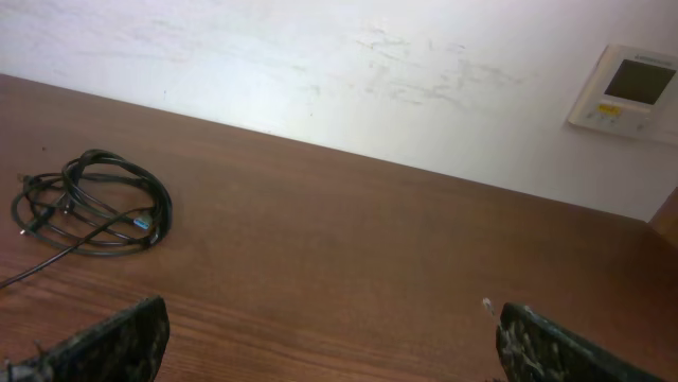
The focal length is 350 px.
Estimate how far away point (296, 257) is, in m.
0.36
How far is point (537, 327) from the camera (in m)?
0.08
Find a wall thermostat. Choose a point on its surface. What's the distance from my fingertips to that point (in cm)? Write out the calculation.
Where the fingertips would meet: pixel (335, 316), depth: about 9.5 cm
Wall thermostat: pixel (631, 85), depth: about 52.4 cm
Ahead = object depth - fingertip depth = 52.4 - 9.5 = 42.9 cm
Right of the fingertips: about 45.6 cm
Down from the fingertips: about -19.5 cm
Distance = sqrt(ahead^2 + right^2 + down^2) = sqrt(42.9^2 + 45.6^2 + (-19.5)^2) = 65.6 cm
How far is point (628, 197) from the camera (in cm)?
62.1
